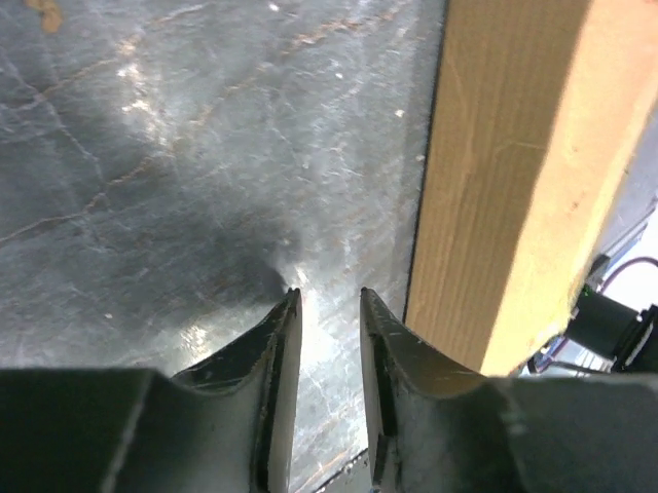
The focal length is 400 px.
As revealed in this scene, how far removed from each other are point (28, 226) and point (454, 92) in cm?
13.8

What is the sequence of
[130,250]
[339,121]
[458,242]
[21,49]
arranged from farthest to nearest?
[458,242], [339,121], [130,250], [21,49]

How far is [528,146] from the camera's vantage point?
133mm

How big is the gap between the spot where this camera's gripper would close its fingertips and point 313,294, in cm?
1.3

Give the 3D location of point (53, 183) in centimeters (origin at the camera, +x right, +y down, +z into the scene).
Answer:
(-6.1, -1.4, 8.7)

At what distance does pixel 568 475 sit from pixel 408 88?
5.50 inches

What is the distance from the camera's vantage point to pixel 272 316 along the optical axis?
0.372 ft

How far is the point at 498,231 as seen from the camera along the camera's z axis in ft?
0.50

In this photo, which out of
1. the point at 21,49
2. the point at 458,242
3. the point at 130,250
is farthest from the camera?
the point at 458,242

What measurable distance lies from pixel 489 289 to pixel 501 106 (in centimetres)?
7.2

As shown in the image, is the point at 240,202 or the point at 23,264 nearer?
the point at 23,264

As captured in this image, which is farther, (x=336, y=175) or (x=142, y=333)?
(x=336, y=175)

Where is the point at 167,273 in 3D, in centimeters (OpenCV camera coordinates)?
(-4.8, 0.7, 11.4)

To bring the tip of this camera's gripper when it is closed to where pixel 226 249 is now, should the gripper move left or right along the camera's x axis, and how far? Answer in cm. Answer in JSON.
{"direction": "left", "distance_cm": 3.1}

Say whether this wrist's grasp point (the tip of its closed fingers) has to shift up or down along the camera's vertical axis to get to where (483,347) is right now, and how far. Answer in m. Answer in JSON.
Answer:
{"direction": "down", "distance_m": 0.025}

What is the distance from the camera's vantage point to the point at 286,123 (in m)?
0.12

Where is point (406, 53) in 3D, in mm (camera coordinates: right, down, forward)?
(25, -67, 139)

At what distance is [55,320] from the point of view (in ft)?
0.33

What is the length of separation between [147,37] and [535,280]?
16.9cm

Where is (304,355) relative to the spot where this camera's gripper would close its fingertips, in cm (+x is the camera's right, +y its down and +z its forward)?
(-1.1, 2.8, 2.6)

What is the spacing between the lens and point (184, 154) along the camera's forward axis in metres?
0.10

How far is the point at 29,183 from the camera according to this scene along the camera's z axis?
84mm

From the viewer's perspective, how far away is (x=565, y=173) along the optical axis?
14.7 centimetres

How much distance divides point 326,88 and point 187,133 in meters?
0.04

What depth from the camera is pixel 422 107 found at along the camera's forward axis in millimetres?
156

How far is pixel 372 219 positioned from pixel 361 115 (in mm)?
44

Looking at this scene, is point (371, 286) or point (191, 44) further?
point (371, 286)
